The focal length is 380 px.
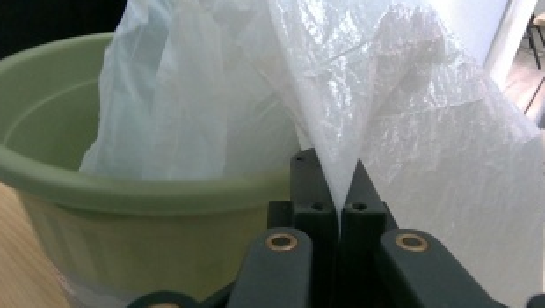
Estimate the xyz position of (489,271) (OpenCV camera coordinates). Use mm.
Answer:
(88, 48, 150)

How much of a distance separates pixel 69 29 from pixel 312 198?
1.31m

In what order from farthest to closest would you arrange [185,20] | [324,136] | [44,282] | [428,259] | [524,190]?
[44,282] > [524,190] > [185,20] > [324,136] > [428,259]

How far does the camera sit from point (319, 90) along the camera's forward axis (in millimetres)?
101

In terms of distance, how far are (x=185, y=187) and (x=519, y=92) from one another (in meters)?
3.24

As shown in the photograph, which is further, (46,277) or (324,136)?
(46,277)

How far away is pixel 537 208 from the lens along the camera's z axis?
155mm

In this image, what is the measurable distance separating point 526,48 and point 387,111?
15.062ft

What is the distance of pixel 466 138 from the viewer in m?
0.14

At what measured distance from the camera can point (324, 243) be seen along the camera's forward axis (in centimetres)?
7.8

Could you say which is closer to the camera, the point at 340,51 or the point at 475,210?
the point at 340,51

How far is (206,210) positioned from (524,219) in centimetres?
12.9

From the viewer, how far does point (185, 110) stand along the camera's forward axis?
0.14 meters

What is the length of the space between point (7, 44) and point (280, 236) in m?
1.28

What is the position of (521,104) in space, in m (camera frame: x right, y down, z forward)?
(1.680, -0.332, 2.496)

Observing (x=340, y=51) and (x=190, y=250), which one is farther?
(x=190, y=250)

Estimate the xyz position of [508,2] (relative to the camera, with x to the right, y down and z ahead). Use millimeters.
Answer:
(928, -593, 1455)

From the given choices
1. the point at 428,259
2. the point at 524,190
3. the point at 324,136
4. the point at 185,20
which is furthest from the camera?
the point at 524,190

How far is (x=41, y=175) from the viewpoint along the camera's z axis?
0.14 meters

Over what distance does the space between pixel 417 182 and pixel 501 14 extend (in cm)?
169.2

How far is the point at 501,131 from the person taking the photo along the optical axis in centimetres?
14.9

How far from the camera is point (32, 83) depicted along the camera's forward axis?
0.778ft

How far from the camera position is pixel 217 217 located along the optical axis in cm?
14.3
